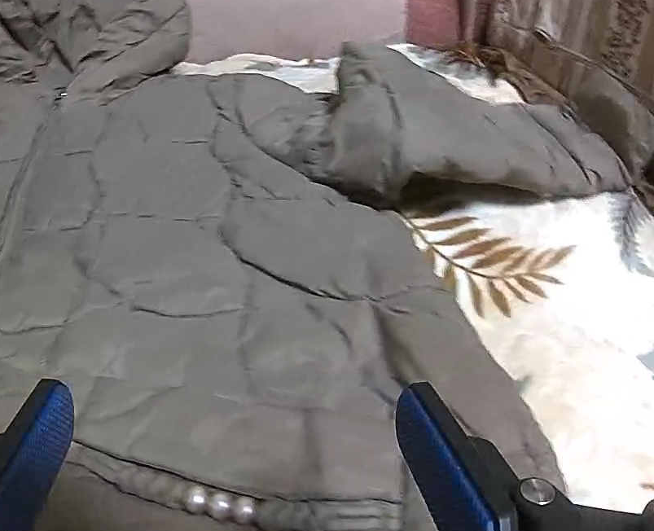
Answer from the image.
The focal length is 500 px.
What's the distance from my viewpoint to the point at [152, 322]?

Roughly 24.0 centimetres.

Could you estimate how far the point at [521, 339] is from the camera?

The point at [521, 339] sits about 28.9 centimetres away.

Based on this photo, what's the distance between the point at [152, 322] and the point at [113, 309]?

Roughly 2.4 centimetres in a straight line.

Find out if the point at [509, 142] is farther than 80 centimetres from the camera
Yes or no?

no

